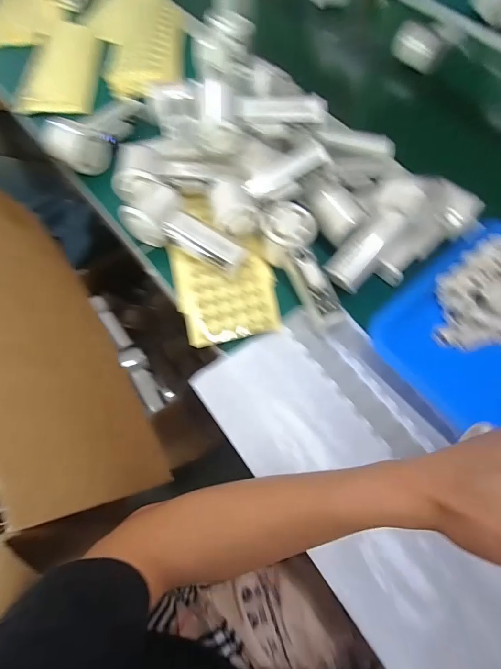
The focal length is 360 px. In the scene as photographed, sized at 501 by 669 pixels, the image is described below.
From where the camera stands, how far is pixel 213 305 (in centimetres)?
43.0

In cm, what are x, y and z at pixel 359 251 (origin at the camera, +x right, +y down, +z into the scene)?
(12.7, -9.7, 42.0)

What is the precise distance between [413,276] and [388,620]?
347 mm

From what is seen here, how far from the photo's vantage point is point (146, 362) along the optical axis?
798 mm

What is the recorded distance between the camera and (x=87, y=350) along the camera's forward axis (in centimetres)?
44.1

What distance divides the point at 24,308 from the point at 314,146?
0.380 meters

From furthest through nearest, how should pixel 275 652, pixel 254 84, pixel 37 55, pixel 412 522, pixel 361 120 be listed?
pixel 361 120, pixel 37 55, pixel 254 84, pixel 275 652, pixel 412 522

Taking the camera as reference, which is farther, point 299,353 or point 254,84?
point 254,84

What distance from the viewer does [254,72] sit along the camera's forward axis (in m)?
0.473

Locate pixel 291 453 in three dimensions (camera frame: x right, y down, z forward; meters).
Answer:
(0.042, 0.123, 0.373)

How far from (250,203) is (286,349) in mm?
181

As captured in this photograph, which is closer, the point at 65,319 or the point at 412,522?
the point at 412,522

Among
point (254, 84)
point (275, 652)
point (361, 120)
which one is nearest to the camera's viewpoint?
point (275, 652)

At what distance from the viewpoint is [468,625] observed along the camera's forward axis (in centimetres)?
30.9

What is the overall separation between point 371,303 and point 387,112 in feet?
2.588

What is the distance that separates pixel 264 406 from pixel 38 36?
79.7 centimetres

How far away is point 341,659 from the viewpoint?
0.388 m

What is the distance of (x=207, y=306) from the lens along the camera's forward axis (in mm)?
429

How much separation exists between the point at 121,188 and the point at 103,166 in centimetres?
9.4

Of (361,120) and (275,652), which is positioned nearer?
(275,652)

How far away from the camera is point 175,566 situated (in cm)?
26.7

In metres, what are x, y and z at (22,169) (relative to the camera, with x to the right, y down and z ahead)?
(-0.518, -0.376, 0.821)

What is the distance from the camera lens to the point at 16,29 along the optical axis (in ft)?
2.196
